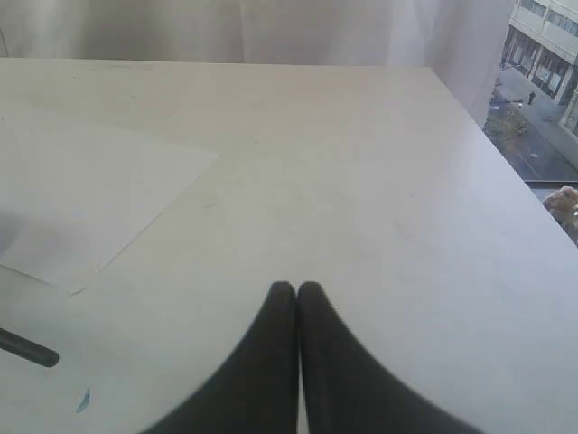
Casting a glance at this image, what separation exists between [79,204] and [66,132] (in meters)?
0.149

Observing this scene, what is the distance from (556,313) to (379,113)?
32.9cm

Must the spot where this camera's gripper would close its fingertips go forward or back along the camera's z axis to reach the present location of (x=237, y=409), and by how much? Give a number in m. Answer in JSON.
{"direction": "back", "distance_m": 0.054}

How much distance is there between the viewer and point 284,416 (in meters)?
0.064

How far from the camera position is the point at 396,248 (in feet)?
1.200

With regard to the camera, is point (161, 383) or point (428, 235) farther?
point (428, 235)

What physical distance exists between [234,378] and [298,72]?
65.6cm

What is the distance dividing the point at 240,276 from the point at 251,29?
52.9cm

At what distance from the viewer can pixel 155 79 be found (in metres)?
0.646

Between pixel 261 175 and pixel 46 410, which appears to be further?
pixel 261 175

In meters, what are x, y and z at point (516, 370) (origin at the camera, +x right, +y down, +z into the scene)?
(0.141, 0.107, 0.278)

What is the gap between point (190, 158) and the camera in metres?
0.472

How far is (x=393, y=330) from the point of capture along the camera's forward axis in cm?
29.9

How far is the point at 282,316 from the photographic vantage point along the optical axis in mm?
97

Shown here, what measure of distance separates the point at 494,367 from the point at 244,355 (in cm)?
25.0

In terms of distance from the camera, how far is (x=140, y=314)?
0.305 metres

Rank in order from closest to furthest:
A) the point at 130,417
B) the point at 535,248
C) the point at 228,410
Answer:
the point at 228,410
the point at 130,417
the point at 535,248

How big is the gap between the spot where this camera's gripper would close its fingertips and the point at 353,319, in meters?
0.197

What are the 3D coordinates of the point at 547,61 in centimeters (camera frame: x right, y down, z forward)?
(138.0, -72.1, 239.2)

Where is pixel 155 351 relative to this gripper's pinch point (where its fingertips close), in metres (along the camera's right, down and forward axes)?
(-0.085, 0.063, 0.163)

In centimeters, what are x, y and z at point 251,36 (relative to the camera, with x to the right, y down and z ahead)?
(-6.2, -27.0, 74.9)

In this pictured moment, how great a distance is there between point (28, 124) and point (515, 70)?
2814mm

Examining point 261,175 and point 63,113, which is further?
point 63,113

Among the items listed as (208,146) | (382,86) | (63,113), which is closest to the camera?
(208,146)

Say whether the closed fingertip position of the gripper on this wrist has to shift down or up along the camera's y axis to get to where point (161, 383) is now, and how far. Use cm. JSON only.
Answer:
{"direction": "down", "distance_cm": 7.6}

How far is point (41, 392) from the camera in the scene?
258 millimetres

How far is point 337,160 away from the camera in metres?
0.478
